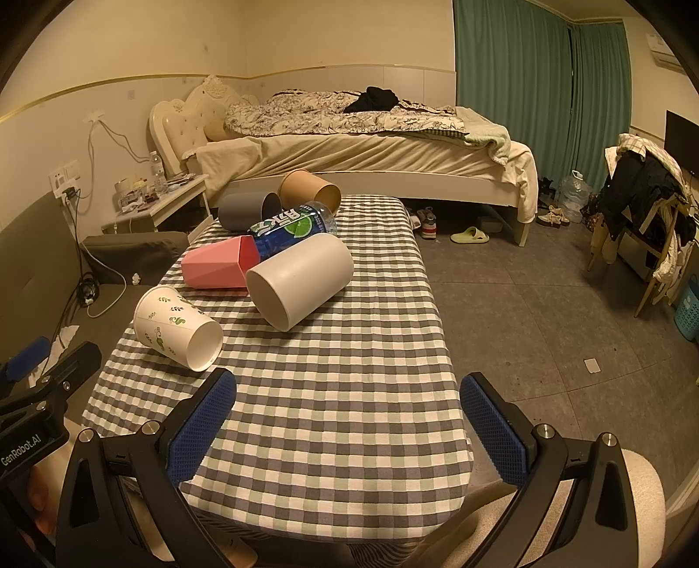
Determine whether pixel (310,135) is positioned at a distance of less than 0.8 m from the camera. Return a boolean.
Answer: False
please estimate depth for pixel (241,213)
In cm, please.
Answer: Pixel (241,213) sits about 40.7 cm away.
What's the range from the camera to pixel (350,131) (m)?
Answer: The camera is 1.136 m from pixel (350,131).
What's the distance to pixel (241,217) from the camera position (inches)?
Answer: Somewhere near 16.1 in.
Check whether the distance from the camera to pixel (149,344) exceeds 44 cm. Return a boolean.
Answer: False
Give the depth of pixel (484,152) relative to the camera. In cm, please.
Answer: Approximately 107.6 cm.
